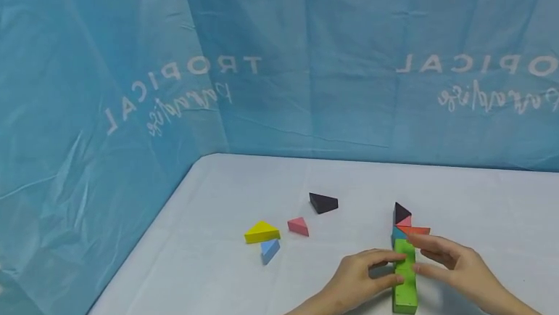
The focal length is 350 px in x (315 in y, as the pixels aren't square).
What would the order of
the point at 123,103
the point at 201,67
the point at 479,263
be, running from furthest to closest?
the point at 201,67, the point at 123,103, the point at 479,263

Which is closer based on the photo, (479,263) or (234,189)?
(479,263)

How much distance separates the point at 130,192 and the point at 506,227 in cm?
62.1

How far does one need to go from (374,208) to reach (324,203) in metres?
0.093

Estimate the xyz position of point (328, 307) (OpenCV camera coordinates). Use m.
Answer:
(0.063, 0.212, 0.431)

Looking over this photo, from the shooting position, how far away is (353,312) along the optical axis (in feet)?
1.559

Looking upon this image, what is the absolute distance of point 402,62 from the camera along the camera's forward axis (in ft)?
2.070

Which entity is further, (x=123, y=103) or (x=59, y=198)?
(x=123, y=103)

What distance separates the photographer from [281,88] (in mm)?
704

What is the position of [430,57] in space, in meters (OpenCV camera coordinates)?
(0.272, -0.202, 0.619)

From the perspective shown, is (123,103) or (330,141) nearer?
(123,103)

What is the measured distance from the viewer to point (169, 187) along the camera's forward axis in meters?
0.726

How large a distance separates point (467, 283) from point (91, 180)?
51.0 cm

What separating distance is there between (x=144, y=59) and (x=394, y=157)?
0.520 metres

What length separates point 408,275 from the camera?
0.477 meters

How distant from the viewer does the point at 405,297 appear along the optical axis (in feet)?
1.477

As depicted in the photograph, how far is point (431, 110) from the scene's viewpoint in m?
0.674

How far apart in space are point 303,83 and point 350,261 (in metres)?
0.392

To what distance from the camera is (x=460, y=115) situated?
66.4 cm

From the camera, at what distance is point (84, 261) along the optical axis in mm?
496

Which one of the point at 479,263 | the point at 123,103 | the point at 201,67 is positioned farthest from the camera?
the point at 201,67

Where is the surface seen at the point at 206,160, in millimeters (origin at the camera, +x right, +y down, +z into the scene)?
(-162, 9, 818)

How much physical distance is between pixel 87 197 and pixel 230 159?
1.158 feet
